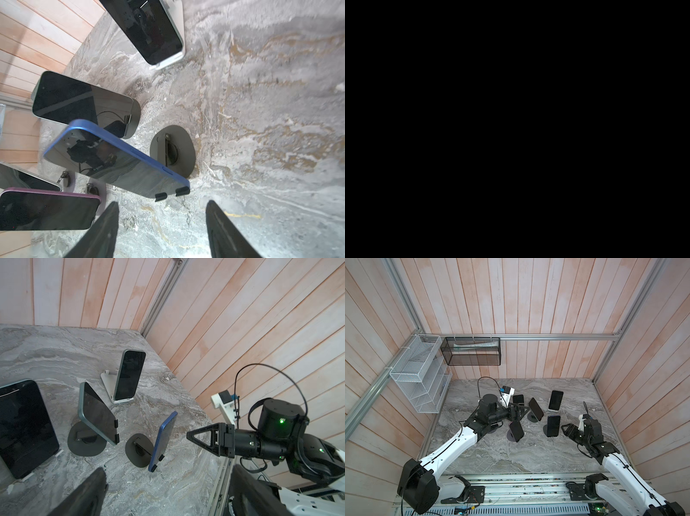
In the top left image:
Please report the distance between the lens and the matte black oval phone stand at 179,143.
22.3 cm
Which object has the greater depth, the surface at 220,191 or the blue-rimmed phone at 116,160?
the surface at 220,191
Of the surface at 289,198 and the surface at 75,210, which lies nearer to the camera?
the surface at 289,198
